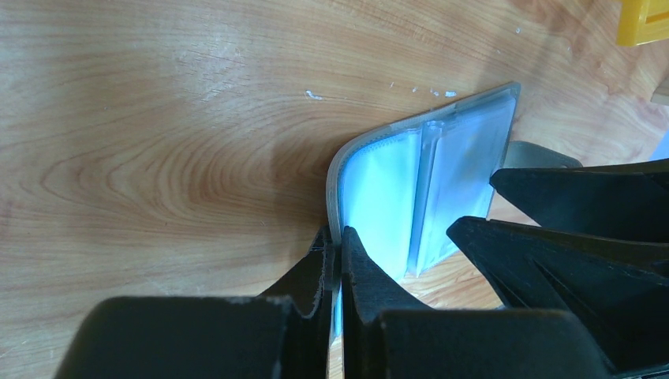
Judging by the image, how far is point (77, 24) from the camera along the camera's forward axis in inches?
2.99

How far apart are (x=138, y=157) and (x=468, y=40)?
5.68 inches

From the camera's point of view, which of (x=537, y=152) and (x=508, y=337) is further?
(x=537, y=152)

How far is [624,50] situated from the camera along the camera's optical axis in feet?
0.902

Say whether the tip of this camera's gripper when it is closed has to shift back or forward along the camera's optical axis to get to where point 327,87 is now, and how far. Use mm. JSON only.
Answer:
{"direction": "back", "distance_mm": 27}

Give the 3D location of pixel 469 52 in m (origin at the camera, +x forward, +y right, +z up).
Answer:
(0.160, 0.061, 0.066)

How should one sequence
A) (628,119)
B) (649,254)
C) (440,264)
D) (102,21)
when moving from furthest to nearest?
1. (628,119)
2. (440,264)
3. (649,254)
4. (102,21)

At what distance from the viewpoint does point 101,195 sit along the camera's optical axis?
0.094 meters

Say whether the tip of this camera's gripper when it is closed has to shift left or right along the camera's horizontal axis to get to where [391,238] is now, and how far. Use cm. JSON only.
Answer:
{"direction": "right", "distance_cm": 2.8}

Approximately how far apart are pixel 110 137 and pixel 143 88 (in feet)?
0.052

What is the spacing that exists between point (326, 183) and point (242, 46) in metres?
0.059

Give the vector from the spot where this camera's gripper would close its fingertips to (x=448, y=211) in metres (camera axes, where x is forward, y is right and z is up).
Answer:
(0.047, 0.064, 0.007)

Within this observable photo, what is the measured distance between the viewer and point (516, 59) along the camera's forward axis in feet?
0.615

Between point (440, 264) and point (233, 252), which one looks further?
point (440, 264)

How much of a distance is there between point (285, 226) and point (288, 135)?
0.039 metres

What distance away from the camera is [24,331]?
98mm

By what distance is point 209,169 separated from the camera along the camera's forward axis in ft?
0.360

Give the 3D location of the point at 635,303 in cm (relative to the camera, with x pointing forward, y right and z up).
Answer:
(12.1, 10.6, -4.0)

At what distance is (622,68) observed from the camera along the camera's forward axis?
11.50 inches

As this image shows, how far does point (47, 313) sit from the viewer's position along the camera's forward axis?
0.327 feet

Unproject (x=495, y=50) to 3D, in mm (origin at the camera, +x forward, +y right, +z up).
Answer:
(173, 79, 73)

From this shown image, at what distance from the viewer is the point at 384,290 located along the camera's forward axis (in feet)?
0.265

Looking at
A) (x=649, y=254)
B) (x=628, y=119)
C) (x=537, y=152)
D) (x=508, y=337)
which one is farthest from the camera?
(x=628, y=119)

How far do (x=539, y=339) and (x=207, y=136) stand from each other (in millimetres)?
100

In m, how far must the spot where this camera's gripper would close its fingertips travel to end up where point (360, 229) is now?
0.016

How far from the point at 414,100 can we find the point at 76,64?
12.1 centimetres

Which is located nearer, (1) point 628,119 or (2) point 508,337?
(2) point 508,337
